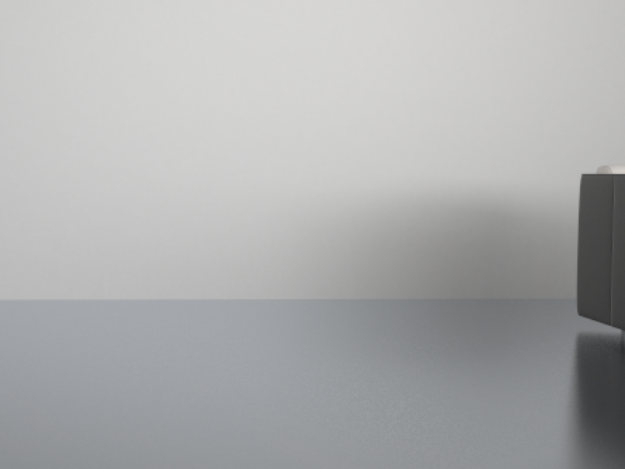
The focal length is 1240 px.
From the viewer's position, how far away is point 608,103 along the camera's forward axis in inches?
278

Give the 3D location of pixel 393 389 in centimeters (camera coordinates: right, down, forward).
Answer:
(22, 43, 358)

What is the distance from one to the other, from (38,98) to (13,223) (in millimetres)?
559

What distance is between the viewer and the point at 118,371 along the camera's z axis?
11.8ft

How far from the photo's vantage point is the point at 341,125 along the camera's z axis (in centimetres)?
616

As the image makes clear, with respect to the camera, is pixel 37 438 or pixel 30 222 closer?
pixel 37 438

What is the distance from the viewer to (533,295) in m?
6.85

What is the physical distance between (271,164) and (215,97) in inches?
17.4

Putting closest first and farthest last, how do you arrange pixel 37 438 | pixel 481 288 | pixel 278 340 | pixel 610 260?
pixel 37 438 → pixel 278 340 → pixel 610 260 → pixel 481 288

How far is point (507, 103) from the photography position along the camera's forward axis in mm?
6696

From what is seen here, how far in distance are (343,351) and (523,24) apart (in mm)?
3043

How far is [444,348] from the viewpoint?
4537mm

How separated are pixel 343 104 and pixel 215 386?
295 cm

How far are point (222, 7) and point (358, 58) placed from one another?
0.80 meters

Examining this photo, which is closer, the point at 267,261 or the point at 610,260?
the point at 610,260

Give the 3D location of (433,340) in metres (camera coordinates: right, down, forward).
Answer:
(0.45, 0.39, 4.76)

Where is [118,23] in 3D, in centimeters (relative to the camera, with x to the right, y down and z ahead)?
(-88, -96, 551)

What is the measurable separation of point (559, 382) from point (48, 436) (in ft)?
5.88

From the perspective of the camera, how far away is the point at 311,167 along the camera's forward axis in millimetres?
6081

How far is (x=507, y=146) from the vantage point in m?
6.71

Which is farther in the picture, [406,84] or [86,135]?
[406,84]

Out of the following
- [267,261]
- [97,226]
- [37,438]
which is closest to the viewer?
[37,438]

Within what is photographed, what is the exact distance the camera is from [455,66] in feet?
21.3
